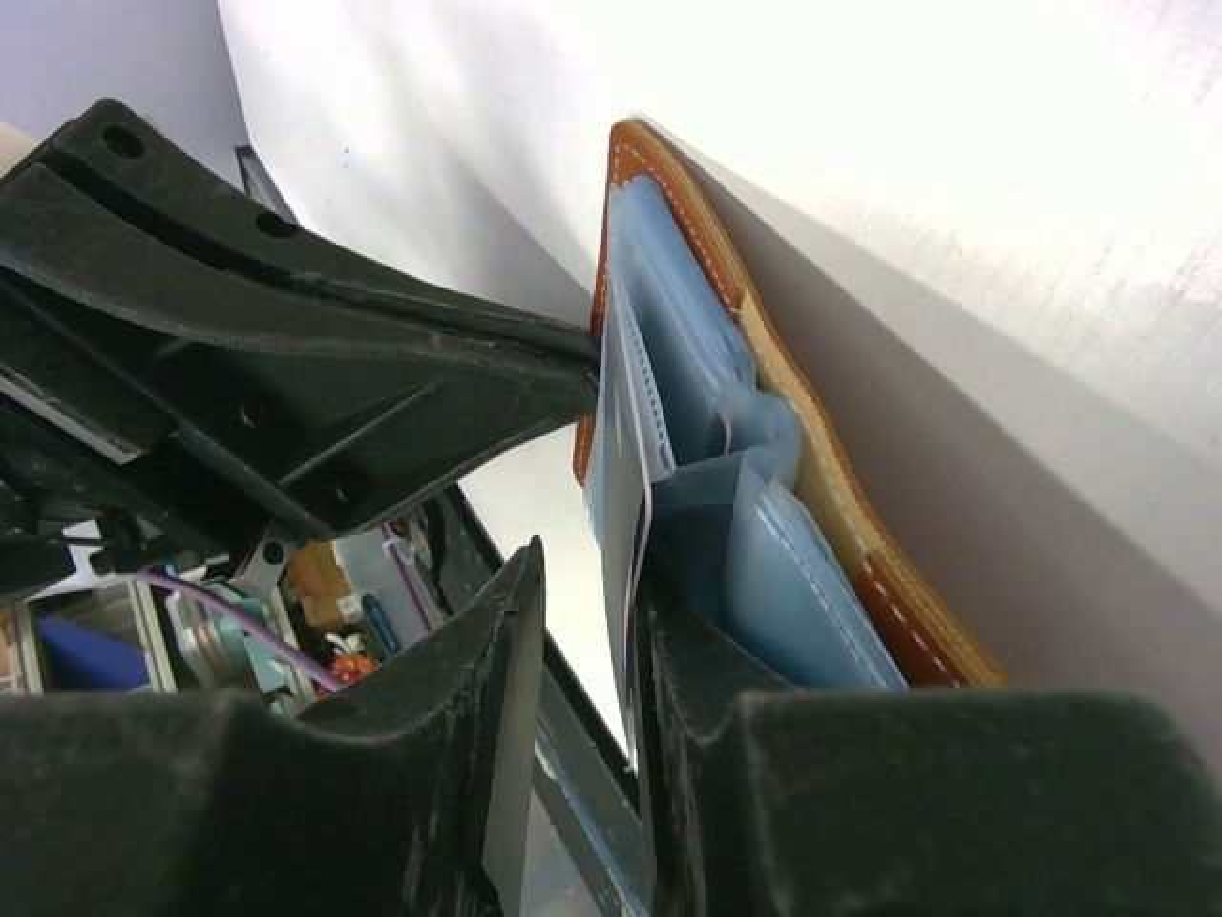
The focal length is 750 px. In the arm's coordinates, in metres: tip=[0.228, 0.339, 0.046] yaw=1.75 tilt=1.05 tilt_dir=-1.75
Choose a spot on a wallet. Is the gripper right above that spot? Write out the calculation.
Wallet: pixel (715, 457)
Where the gripper would land: (710, 511)
Error right in the picture ≈ 0.023 m
Error up in the picture ≈ 0.033 m
Picture right, in the arm's axes = (cos(yaw), sin(yaw)) = (cos(1.75), sin(1.75)) = (-0.178, 0.984)
Picture up, in the arm's axes = (-sin(yaw), cos(yaw)) = (-0.984, -0.178)
Move = error right × picture right + error up × picture up = 0.023 × (-0.178, 0.984) + 0.033 × (-0.984, -0.178) = (-0.037, 0.017) m
Goal = tip + move = (0.228, 0.339) + (-0.037, 0.017) = (0.191, 0.356) m
Distance to move = √((-0.037)² + 0.017²) = 0.041 m
Lined up (within 0.02 m)? 0.041 ≥ 0.02, so no
